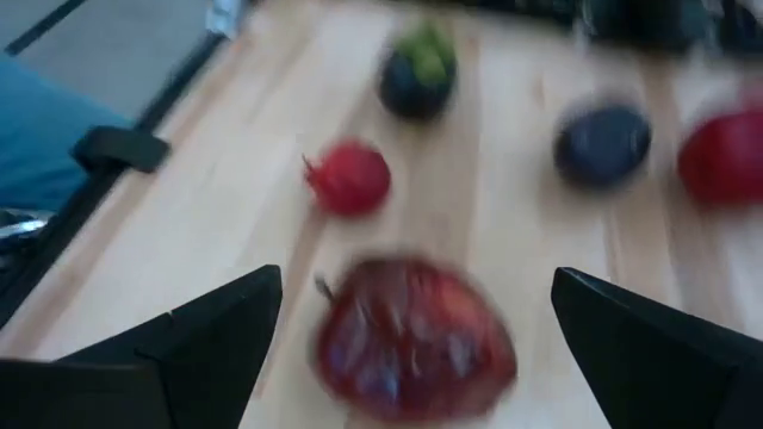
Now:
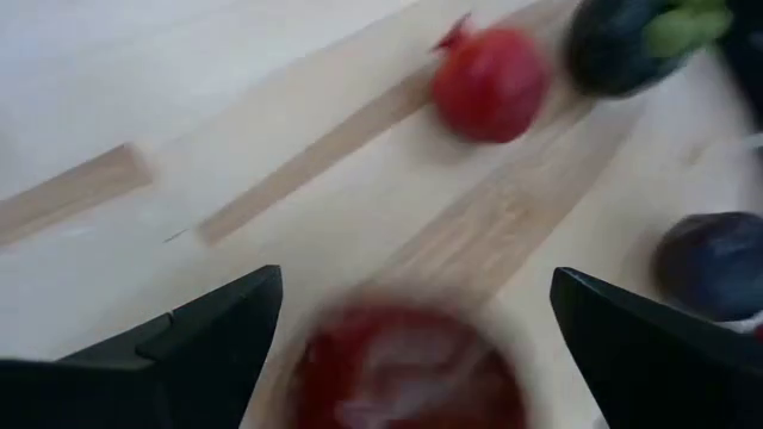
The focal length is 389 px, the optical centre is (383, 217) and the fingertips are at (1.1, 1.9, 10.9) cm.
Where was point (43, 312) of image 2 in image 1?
out of view
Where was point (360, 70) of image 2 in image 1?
[279, 227]
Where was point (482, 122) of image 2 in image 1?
[361, 202]
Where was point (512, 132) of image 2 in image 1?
[383, 194]
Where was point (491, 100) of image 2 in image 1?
[354, 189]
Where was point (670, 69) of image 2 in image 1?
[453, 77]
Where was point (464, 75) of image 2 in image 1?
[330, 189]
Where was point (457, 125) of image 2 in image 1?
[352, 213]
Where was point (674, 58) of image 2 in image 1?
[446, 73]
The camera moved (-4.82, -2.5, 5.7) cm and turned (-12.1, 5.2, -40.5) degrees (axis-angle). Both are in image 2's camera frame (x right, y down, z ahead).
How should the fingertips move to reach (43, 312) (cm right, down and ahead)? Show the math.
Same point in image 1: out of view, so can't triangulate
Depth ≈ 11.0 cm
Right of the camera = (x - centre x) · depth / focal length = (43 - 383) · 11.0 / 389 = -9.6 cm
Down from the camera = (y - centre y) · depth / focal length = (312 - 217) · 11.0 / 389 = 2.7 cm
Offset = (right, down, depth) - fingertips = (-9.6, 2.7, 11.0) - (1.1, 1.9, 10.9) = (-10.7, 0.8, 0.1) cm
Would closing now pinch that exact spot? no
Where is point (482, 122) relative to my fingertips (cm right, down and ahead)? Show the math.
Same point in image 1: (361, 202)
Lens distortion: small
Without the rotation = (361, 202) rotated by (12.1, -5.2, 40.5) degrees = (371, 101)
Parallax in x = 371 - 482 = -111 px
Pixels from centre = 371 - 383 = -12 px
Depth = (focal length · move right - pixels from centre · move ahead) / parallax = (389 · (-4.82) - (-12) · 5.7) / (-111) = (-1874.98 - (-68.4)) / (-111) = -1806.58 / (-111) = 16.3 cm
Right of the camera = (x - centre x) · depth / focal length = (482 - 383) · 16.3 / 389 = 4.1 cm
Down from the camera = (y - centre y) · depth / focal length = (122 - 217) · 16.3 / 389 = -4.0 cm
Offset = (right, down, depth) - fingertips = (4.1, -4.0, 16.3) - (1.1, 1.9, 10.9) = (3.0, -5.9, 5.4) cm
Would closing now pinch that exact spot? no
